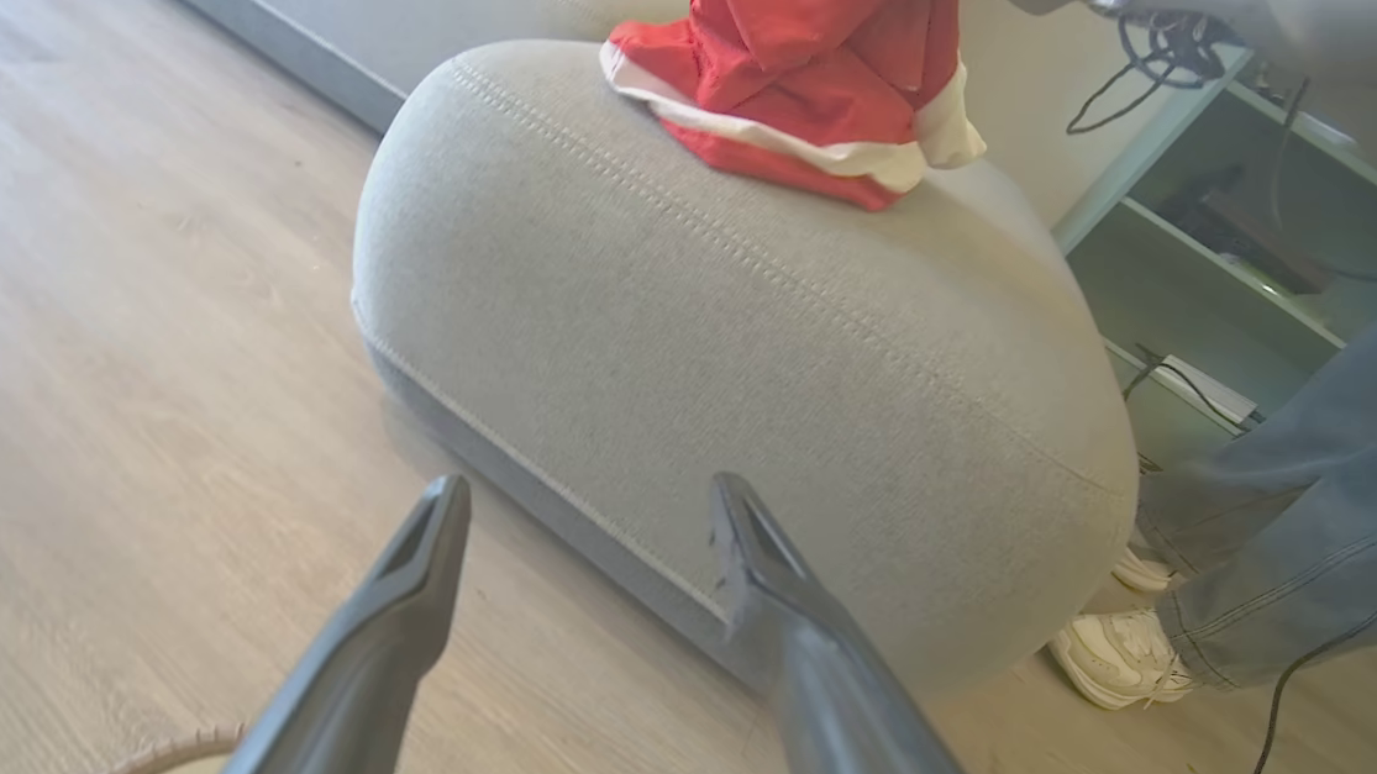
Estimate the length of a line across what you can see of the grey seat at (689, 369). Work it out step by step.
Real span: about 54.6 cm
Edge pixels: (353, 267), (1134, 504)
Span in the image = sqrt((1134 - 353)^2 + (504 - 267)^2) = 816 px
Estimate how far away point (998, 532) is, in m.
0.329
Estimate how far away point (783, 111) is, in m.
0.358
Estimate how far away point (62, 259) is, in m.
0.576
